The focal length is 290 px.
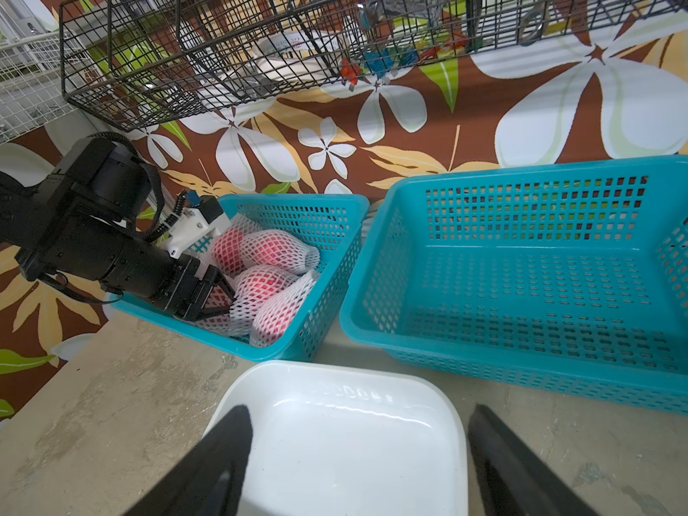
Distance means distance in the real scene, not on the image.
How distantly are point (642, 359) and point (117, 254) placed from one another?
0.528 metres

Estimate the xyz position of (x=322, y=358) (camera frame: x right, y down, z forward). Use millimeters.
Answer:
(-28, 125, 389)

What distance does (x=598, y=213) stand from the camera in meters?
0.345

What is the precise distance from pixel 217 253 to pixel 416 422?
15.98 inches

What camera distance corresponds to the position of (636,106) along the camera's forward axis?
28.7cm

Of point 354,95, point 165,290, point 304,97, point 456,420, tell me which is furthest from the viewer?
point 304,97

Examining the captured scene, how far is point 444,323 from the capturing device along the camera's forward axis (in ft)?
1.189

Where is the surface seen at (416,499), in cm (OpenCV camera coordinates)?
(6.5, 20.1, 25.6)

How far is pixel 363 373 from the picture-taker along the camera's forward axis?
28.1 cm

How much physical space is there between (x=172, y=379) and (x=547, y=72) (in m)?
0.609

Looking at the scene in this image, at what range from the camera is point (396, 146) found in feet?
1.384

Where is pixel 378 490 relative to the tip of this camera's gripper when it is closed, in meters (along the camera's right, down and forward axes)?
(0.027, 0.152, 0.174)

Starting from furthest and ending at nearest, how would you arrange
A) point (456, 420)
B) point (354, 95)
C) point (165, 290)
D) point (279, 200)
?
point (279, 200) → point (354, 95) → point (165, 290) → point (456, 420)

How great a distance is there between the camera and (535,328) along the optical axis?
323mm

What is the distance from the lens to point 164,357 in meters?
0.484

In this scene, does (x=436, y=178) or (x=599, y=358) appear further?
(x=436, y=178)

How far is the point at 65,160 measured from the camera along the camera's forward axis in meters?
0.293

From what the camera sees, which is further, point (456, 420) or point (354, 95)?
point (354, 95)

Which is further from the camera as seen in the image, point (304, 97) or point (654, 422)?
point (304, 97)

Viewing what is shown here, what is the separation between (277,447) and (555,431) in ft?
0.923

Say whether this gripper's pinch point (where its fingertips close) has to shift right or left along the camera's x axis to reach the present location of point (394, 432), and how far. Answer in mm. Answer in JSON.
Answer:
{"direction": "right", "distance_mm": 47}

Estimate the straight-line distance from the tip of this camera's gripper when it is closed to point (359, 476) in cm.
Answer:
23.9

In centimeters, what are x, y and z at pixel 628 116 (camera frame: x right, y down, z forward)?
(30.6, -14.1, 29.5)

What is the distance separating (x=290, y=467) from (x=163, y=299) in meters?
0.222

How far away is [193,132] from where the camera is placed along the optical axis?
563 millimetres

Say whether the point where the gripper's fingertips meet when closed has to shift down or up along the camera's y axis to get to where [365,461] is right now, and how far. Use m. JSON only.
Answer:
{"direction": "down", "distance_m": 0.138}

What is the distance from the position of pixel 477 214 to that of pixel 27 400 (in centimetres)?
84.0
